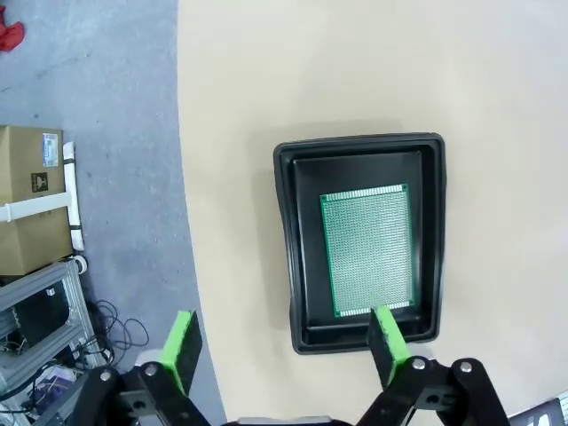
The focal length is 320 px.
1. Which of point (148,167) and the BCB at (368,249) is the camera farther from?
I'd go with point (148,167).
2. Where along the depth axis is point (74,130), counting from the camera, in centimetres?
Point (74,130) sits about 115.6 centimetres away.
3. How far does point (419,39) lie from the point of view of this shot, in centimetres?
Maybe 24.6 centimetres.
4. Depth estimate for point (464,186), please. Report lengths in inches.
Depth: 10.5 inches.
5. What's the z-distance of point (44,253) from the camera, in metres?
1.066 metres.
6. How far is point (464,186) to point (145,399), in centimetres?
They're about 29.5 centimetres apart.
